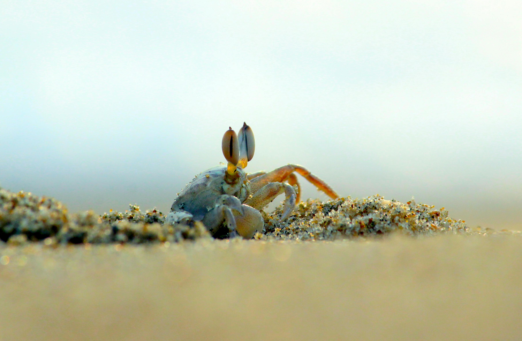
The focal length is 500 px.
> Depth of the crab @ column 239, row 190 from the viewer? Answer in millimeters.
Roughly 186 mm.
